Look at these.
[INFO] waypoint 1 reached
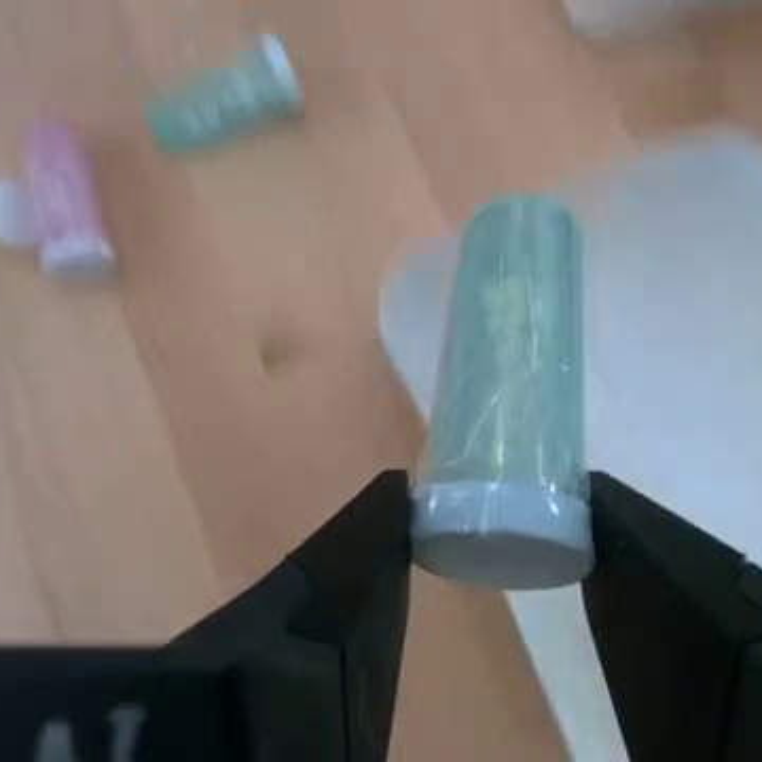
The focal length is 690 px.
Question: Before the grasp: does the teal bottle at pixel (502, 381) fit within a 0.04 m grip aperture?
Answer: yes

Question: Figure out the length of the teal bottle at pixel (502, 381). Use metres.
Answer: 0.064

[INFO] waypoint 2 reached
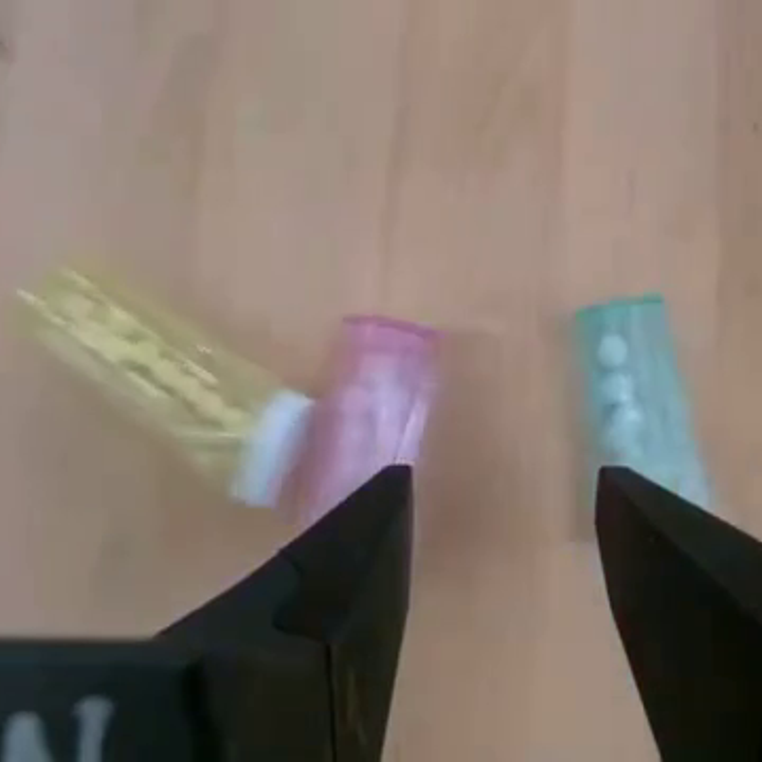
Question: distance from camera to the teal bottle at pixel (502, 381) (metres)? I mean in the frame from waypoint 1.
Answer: 0.099

